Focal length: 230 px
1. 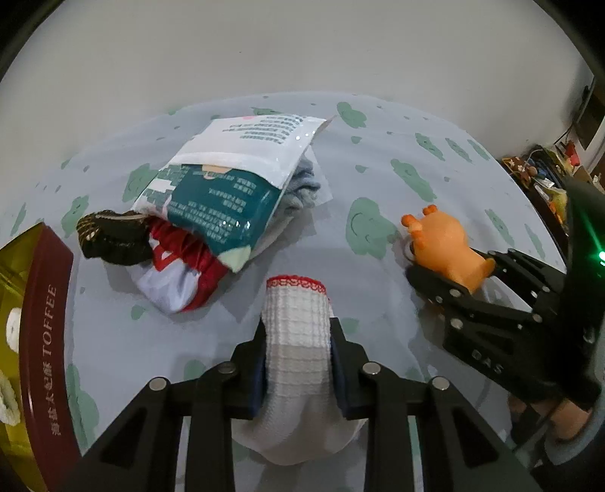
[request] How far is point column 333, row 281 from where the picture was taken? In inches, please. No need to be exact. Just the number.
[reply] 6
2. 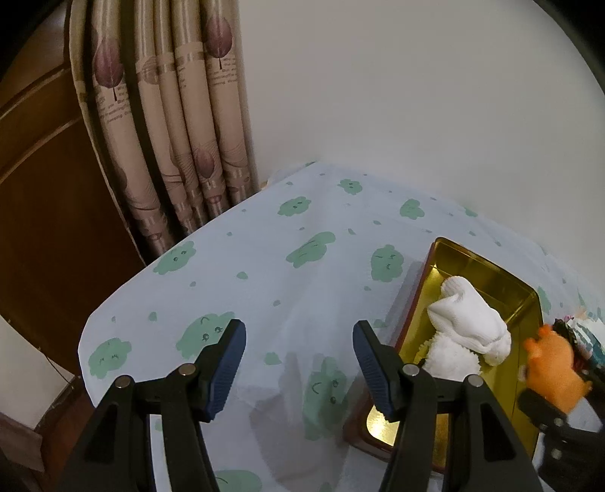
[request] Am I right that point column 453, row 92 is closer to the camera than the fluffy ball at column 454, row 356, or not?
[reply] no
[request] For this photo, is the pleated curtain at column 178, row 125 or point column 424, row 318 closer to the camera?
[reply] point column 424, row 318
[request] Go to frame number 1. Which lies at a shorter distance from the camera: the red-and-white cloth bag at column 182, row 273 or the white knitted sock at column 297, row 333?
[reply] white knitted sock
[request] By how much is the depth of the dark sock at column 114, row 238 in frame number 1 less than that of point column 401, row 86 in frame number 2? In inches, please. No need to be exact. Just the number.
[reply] 8
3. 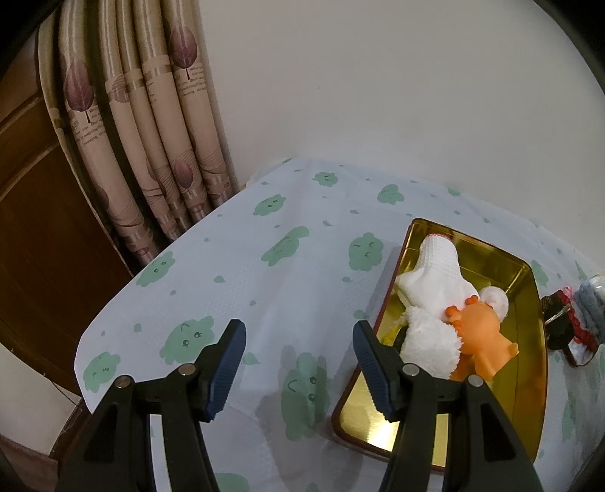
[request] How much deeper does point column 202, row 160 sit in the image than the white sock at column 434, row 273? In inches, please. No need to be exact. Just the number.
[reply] 16
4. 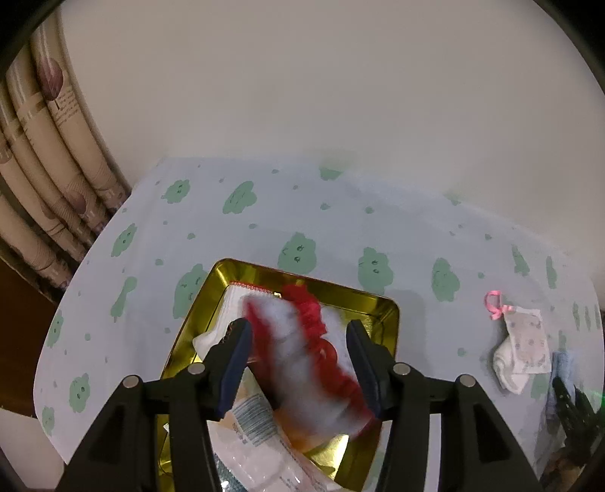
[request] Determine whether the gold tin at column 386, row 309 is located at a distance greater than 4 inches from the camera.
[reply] yes
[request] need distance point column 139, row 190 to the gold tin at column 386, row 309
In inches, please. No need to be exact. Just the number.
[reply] 18
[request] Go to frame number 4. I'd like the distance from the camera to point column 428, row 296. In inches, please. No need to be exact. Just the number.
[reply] 9
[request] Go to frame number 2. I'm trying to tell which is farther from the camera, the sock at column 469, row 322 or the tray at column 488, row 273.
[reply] tray
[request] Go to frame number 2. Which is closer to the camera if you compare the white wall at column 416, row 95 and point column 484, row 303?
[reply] point column 484, row 303
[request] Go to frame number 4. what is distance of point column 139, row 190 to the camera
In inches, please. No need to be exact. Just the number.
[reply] 14
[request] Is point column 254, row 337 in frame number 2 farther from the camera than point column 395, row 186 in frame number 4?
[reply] no
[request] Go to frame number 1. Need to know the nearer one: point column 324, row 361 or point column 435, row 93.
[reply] point column 324, row 361
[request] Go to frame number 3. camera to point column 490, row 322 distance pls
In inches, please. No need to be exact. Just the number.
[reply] 6
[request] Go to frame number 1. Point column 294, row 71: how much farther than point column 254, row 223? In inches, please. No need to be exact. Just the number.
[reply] 7
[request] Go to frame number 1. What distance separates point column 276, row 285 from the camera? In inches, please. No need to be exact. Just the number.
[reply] 4
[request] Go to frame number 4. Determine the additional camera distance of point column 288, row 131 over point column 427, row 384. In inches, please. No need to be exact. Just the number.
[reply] 10
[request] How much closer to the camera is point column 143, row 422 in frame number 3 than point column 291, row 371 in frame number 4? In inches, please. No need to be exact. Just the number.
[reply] 3
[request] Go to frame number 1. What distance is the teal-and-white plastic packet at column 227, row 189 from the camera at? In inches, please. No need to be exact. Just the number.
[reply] 4
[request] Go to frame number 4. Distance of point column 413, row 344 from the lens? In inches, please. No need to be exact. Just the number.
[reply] 8
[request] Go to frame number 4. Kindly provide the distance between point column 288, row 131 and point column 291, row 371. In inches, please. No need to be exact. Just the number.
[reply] 13
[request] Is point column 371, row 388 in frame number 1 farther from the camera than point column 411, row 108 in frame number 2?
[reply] no
